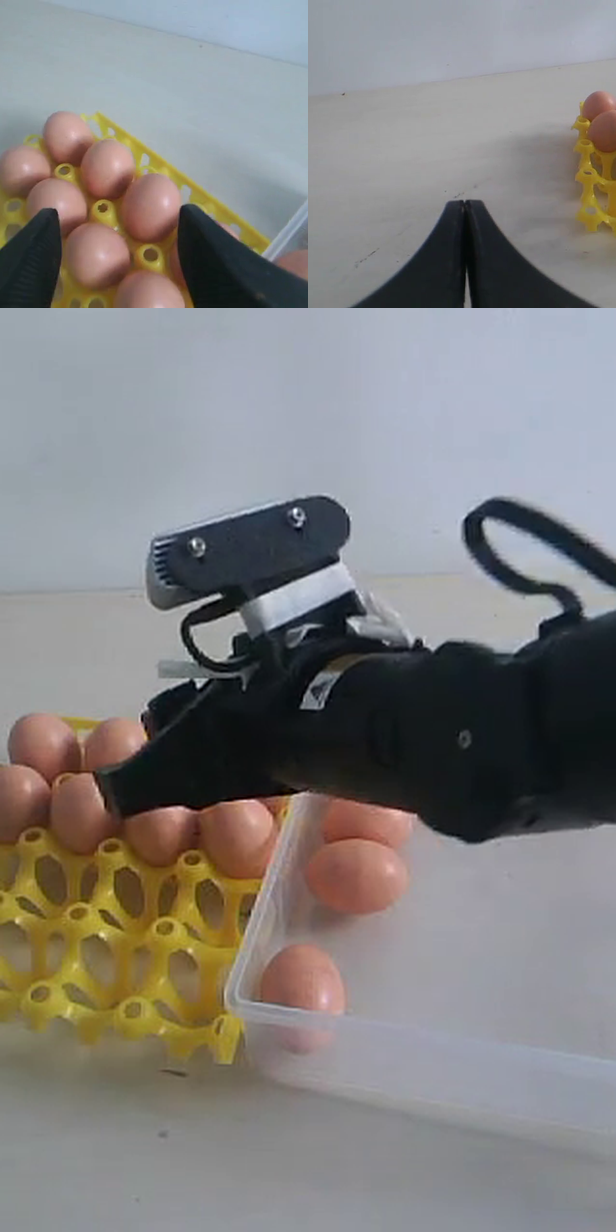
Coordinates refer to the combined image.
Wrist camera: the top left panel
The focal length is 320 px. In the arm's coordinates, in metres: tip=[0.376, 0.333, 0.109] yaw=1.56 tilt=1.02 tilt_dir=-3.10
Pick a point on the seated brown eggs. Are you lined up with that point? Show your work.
Seated brown eggs: at (150, 204)
Going straight down, the gripper lands at: (126, 286)
Gap right in the image ≈ 0.017 m
Gap up in the image ≈ 0.047 m
Image right, in the arm's axes = (cos(yaw), sin(yaw)) = (cos(1.56), sin(1.56)) = (0.011, 1.000)
Image up, in the arm's axes = (-sin(yaw), cos(yaw)) = (-1.000, 0.011)
Move = gap right * image right + gap up * image up = 0.017 * (0.011, 1.000) + 0.047 * (-1.000, 0.011) = (-0.047, 0.018) m
Goal = tip + move = (0.376, 0.333) + (-0.047, 0.018) = (0.329, 0.351) m
Distance to move = sqrt((-0.047)^2 + 0.018^2) = 0.050 m
Lined up (within 0.02 m)? 0.050 >= 0.02, so no
